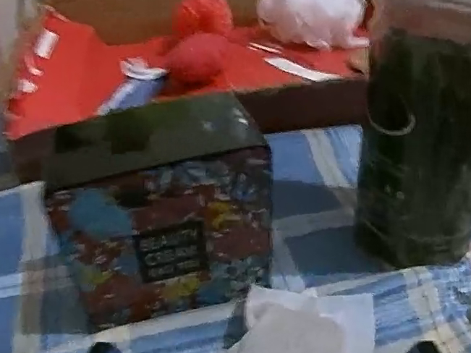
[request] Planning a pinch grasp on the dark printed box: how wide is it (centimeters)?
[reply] 6.7 cm
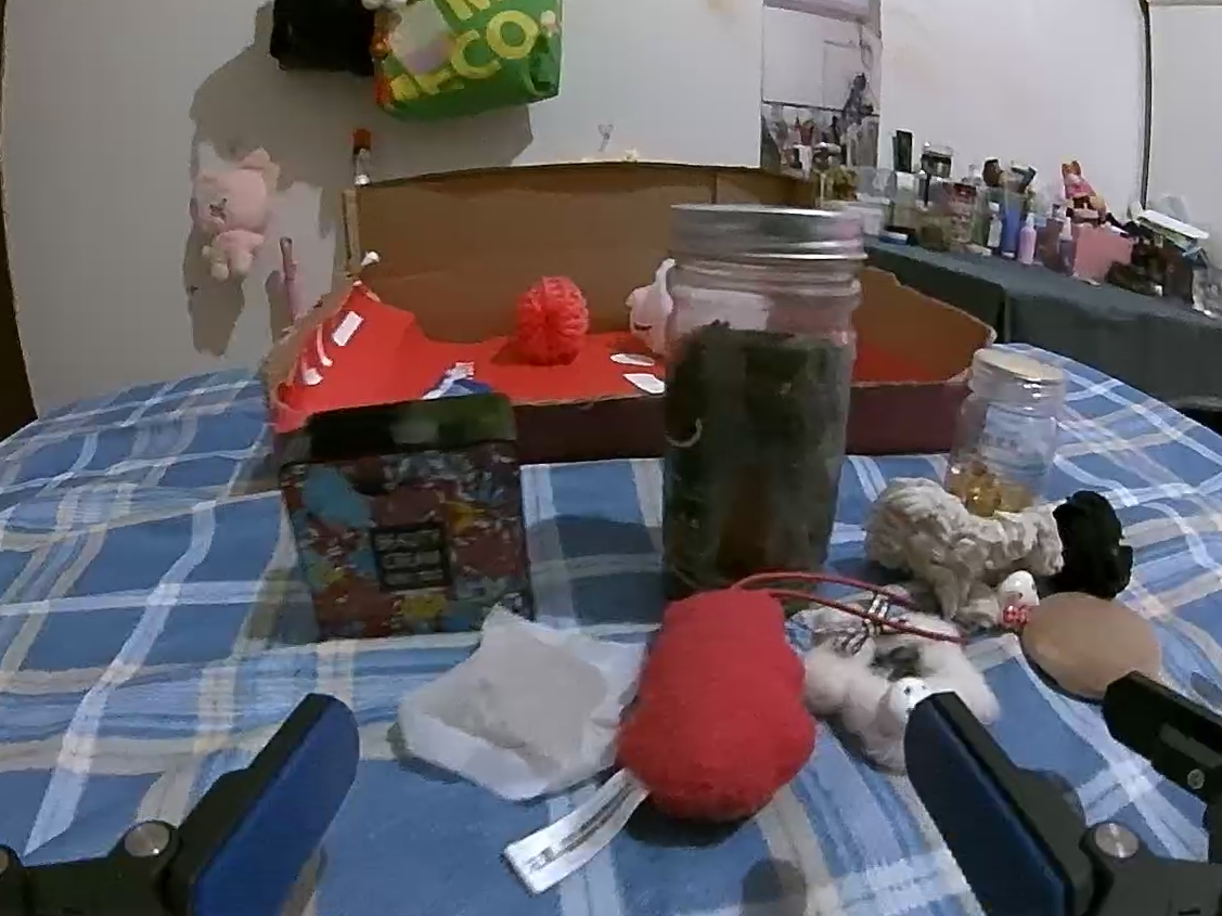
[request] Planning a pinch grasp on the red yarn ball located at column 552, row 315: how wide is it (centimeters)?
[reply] 5.0 cm
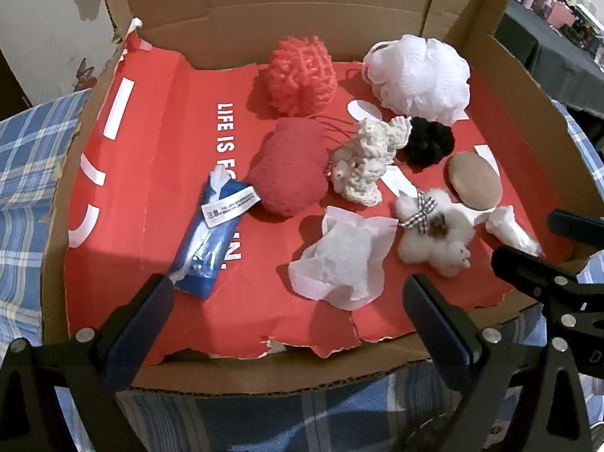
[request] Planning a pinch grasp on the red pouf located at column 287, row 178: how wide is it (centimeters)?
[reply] 4.4 cm
